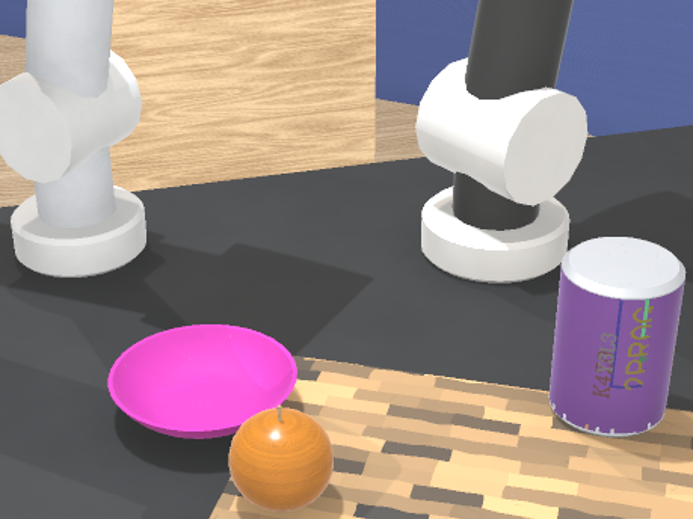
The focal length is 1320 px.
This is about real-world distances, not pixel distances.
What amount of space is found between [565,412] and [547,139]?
22.7cm

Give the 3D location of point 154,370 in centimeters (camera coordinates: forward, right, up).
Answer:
(90.0, -13.2, -7.7)

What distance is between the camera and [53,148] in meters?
0.982

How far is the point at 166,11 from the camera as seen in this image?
2021 millimetres

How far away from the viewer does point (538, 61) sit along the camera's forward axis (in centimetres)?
97.2

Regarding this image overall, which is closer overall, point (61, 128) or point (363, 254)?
point (61, 128)

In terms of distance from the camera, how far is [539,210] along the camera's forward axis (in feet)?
3.472

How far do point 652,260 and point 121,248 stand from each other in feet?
1.390

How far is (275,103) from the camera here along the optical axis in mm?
2141

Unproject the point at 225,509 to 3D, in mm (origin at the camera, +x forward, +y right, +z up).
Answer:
(789, -73, -151)

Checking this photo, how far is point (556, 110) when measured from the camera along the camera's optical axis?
982mm

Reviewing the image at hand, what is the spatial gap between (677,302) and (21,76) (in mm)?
500

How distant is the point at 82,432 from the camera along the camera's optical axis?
2.817ft

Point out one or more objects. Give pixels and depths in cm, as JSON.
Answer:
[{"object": "bowl", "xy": [201, 379], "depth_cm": 90.2}, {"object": "can", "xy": [615, 335], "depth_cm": 81.2}]

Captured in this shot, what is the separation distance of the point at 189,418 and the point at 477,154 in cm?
29.8

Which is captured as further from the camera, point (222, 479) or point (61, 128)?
point (61, 128)

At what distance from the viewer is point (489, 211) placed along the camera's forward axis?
102.3cm

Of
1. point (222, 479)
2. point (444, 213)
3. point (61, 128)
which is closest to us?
point (222, 479)
